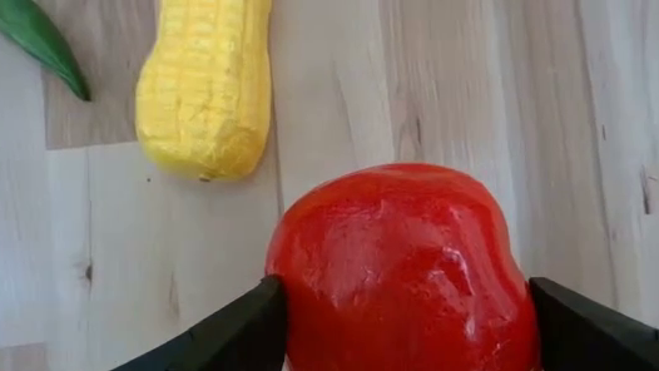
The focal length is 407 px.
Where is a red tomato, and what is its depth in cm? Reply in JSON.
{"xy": [402, 307], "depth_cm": 8.7}
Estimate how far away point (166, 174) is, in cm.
14.9
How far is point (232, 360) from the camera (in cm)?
7.1
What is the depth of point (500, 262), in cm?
9.2
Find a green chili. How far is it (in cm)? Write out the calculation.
Location: (33, 44)
Edges: (28, 53), (53, 23)
Size in pixels = sqrt((53 - 28)**2 + (53 - 23)**2) = 39 px
Actual size ~ 1.4 cm
Distance from the camera = focal length * actual size / size in pixels = 407 * 1.4 / 39 = 14.6 cm
